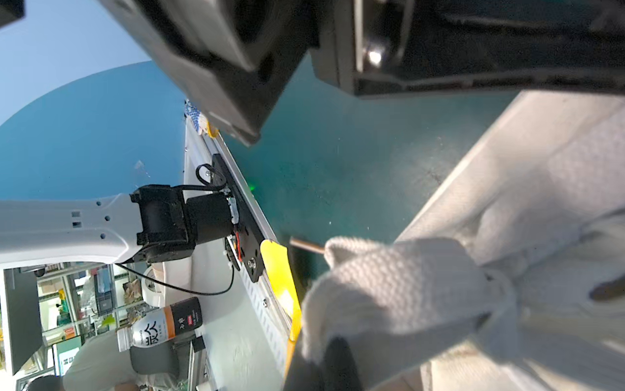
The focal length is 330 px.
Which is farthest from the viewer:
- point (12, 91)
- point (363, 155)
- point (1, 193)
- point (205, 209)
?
point (1, 193)

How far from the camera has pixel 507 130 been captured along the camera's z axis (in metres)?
0.121

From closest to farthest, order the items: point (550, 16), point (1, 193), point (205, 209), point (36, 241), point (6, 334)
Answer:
point (550, 16) < point (36, 241) < point (205, 209) < point (1, 193) < point (6, 334)

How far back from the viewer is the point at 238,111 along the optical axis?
0.068 metres

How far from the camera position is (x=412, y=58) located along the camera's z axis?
81mm

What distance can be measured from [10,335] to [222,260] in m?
0.647

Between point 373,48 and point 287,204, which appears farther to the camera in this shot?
point 287,204

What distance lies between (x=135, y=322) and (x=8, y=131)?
0.421 m

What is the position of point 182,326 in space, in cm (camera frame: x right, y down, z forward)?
(-28.7, 26.4, 77.7)

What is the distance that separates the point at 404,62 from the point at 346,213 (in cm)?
19.9

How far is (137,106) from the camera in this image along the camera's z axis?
63.7 cm

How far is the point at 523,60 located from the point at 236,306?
56.0 centimetres

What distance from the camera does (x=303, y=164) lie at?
1.043 ft

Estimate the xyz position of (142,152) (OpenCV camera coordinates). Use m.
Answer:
(-0.366, -0.091, 0.706)

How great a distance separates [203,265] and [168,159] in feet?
0.768

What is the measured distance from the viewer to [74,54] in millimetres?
533

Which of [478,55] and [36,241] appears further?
[36,241]

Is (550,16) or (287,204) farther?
(287,204)

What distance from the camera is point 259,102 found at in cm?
7.2

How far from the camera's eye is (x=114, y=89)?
0.597m

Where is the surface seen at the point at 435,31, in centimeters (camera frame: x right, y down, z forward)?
(3.1, -3.8, 7.8)

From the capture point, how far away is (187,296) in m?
0.827

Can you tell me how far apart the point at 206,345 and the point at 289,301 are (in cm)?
52.5
